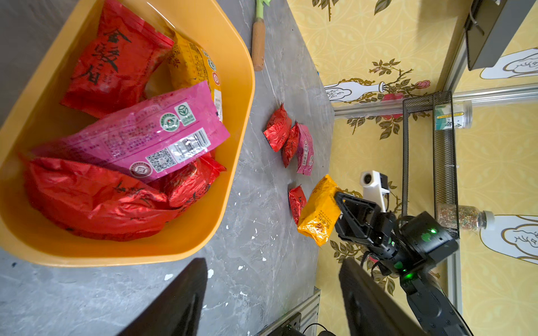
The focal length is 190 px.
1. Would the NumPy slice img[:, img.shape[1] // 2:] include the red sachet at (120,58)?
no
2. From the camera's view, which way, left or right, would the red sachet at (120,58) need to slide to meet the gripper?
right
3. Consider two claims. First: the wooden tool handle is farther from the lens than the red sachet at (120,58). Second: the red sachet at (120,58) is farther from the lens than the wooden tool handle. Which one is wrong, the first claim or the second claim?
the second claim
